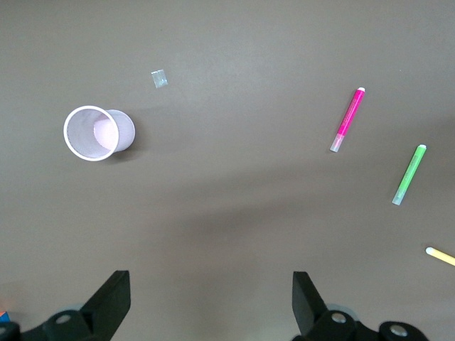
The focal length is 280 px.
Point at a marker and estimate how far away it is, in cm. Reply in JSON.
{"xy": [359, 94], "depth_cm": 52.6}
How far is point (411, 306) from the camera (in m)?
0.62
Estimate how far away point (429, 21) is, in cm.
50.8
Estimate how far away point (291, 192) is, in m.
0.57
